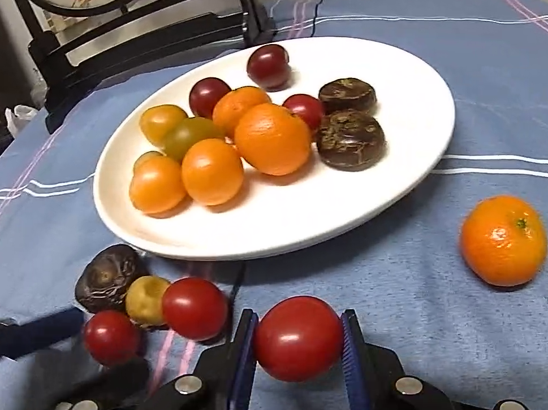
Q: To grasp the dark brown fruit seen at column 349, row 136, what opening width is needed, in cm?
A: 4.2
Q: Estimate the distance that separates the dark brown fruit seen at column 349, row 136 and the large orange mandarin seen at column 503, row 236. [cm]
A: 10.4
Q: Quick one: depth of the white plate, in cm?
A: 19.4
Q: Along the viewing direction, how far away is the large orange mandarin seen at column 503, row 236, in cm?
A: 13.2
Q: Give me the range from the camera to the dark brown fruit seen at column 349, row 136. [cm]
A: 19.6
